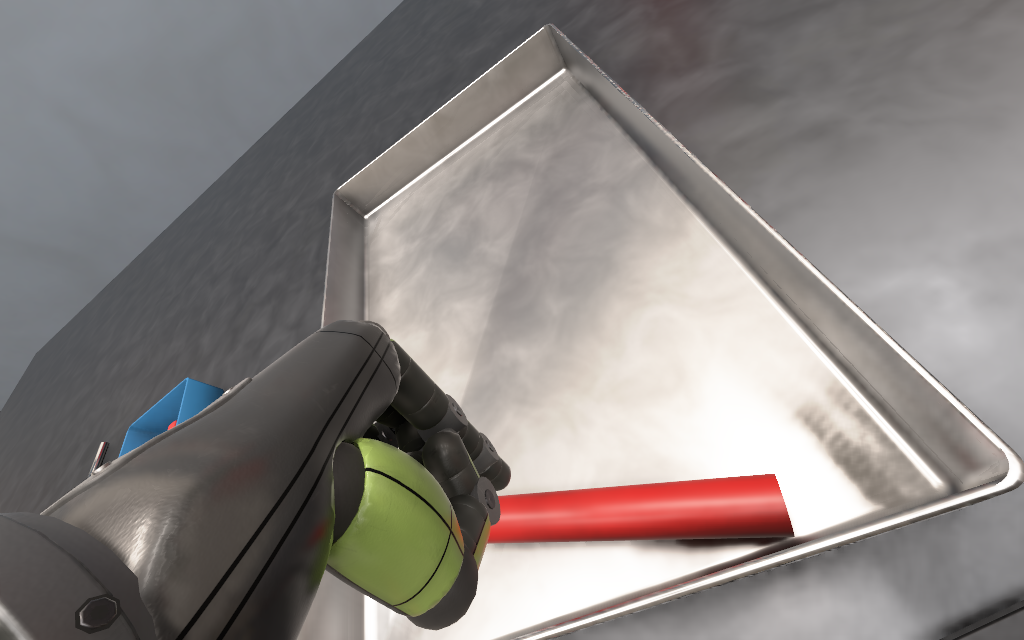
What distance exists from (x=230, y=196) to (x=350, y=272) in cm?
89.3

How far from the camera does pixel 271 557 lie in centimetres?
6.4

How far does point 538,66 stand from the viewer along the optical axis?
0.505 m

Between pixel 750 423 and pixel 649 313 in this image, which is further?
pixel 649 313

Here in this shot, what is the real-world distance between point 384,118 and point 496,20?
0.274 metres

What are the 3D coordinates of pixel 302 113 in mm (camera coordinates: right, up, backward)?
(-603, 594, -1146)

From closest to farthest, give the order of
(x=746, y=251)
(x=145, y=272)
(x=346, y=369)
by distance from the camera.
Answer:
1. (x=346, y=369)
2. (x=746, y=251)
3. (x=145, y=272)

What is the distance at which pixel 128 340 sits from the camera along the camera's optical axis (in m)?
0.947

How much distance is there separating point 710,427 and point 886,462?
0.077 m

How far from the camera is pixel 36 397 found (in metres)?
1.144

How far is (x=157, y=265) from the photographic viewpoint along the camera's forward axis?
1.162 m

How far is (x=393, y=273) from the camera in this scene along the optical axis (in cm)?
49.2

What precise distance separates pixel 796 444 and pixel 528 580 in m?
0.174

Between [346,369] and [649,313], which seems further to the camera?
[649,313]

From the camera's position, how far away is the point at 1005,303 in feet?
0.653

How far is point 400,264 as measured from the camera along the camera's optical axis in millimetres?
494

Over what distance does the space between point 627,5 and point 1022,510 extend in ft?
1.990

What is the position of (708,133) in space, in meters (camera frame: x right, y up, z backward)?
(0.172, 0.163, -0.348)

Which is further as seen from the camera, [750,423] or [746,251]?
[746,251]

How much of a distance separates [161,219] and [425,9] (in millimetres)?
1360

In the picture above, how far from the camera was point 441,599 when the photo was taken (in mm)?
103

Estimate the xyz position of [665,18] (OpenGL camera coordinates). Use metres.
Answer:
(0.178, 0.350, -0.462)

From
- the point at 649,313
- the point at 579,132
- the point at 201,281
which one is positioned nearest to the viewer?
the point at 649,313
